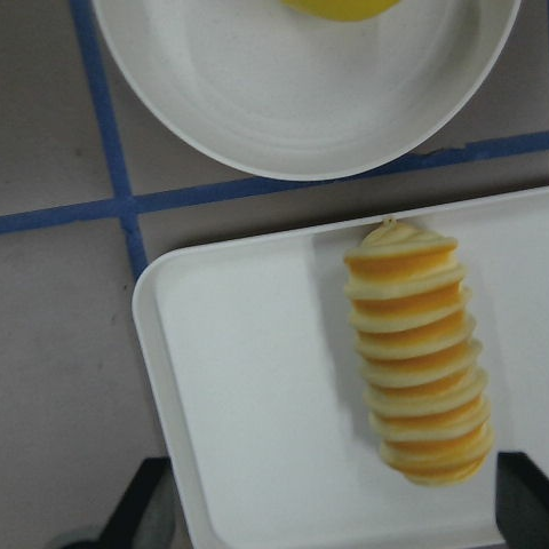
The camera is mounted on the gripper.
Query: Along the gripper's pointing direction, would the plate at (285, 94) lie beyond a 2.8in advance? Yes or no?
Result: Yes.
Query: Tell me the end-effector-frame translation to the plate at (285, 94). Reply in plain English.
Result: In the end effector's own frame, reaching the plate at (285, 94) takes a move of 0.6in left, 5.4in up and 5.0in forward.
